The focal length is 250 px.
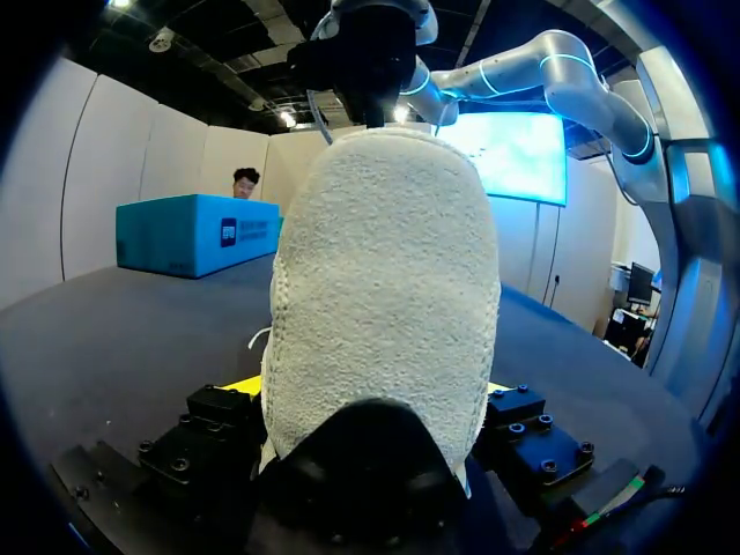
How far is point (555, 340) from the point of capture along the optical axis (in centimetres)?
24.2

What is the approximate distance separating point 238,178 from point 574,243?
3.00 meters

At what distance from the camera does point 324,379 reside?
0.175 feet

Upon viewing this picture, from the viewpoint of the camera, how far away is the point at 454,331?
0.06m

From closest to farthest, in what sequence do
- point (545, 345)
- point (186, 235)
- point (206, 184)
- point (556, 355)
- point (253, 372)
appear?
point (253, 372), point (556, 355), point (545, 345), point (186, 235), point (206, 184)

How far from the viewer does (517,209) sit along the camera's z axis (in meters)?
1.76

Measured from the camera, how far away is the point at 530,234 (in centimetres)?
173.2

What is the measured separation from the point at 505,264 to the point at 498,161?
0.93 meters

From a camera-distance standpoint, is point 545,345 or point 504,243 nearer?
point 545,345

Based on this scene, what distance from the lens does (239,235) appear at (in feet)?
1.53

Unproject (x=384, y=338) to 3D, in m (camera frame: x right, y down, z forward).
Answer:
(0.004, 0.012, 0.054)

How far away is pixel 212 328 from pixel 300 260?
0.20 m

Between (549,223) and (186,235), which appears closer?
(186,235)

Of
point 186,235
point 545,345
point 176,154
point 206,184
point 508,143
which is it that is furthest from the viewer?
point 206,184

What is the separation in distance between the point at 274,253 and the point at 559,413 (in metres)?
0.69

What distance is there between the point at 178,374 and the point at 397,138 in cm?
18.5

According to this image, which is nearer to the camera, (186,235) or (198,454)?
(198,454)

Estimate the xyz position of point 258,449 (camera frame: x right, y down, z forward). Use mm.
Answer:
(-39, 59, 66)

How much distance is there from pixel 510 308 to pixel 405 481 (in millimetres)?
406

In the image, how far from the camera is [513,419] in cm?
6.1

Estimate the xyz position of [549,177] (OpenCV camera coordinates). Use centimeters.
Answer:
(115.0, -66.8, 112.0)

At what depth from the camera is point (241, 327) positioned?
0.21m

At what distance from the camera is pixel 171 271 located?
0.33 metres
